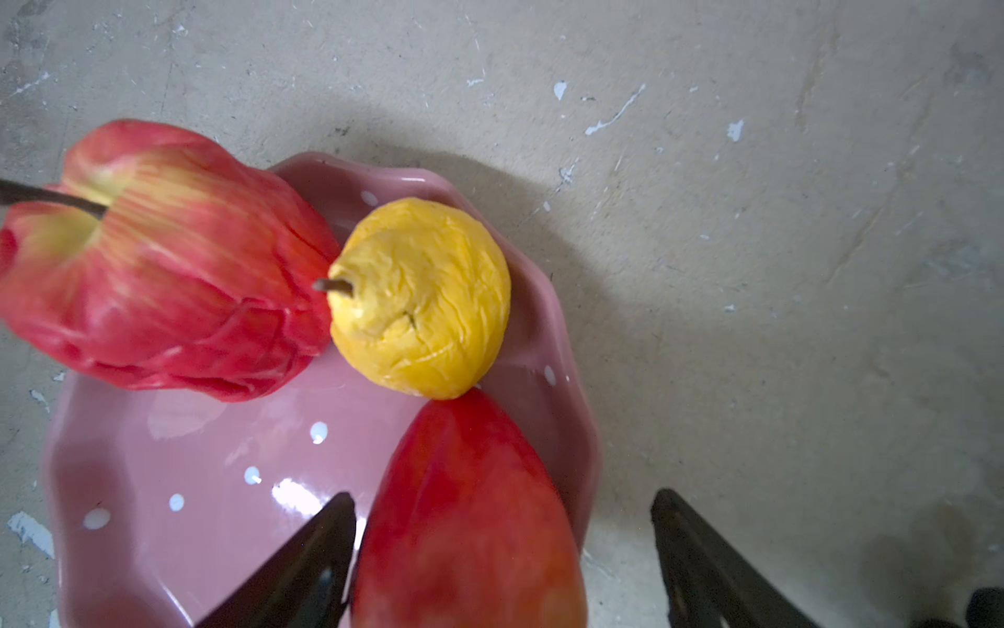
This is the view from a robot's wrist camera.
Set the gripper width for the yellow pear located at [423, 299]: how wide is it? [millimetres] That'd be about 48 millimetres.
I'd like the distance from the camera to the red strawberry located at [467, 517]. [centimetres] I'd say 8.0 centimetres.
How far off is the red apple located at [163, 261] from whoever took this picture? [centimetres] 7.3 centimetres.
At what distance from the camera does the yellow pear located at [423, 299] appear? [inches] Maybe 3.2 inches.
